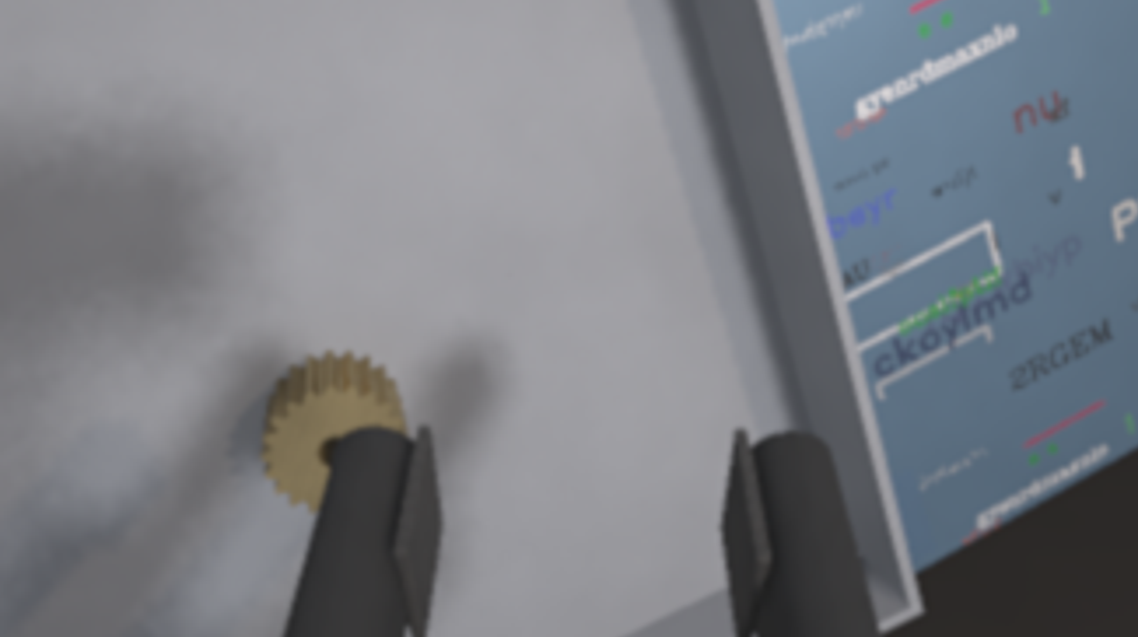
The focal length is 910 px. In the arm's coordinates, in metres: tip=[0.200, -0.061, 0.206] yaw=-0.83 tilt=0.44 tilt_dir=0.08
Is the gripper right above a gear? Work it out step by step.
Gear: pixel (316, 414)
Going straight down, the gripper lands at: (455, 229)
Gap right in the image: about -0.039 m
Gap up in the image: about -0.038 m
Image right, in the arm's axes = (cos(yaw), sin(yaw)) = (cos(-0.83), sin(-0.83)) = (0.675, -0.738)
Image up, in the arm's axes = (-sin(yaw), cos(yaw)) = (0.738, 0.675)
Move = gap right * image right + gap up * image up = -0.039 * (0.675, -0.738) + (-0.038) * (0.738, 0.675) = (-0.054, 0.003) m
Target = tip + move = (0.200, -0.061) + (-0.054, 0.003) = (0.146, -0.058) m
Distance to move = sqrt((-0.054)^2 + 0.003^2) = 0.054 m
Lined up (within 0.02 m)? 0.054 >= 0.02, so no
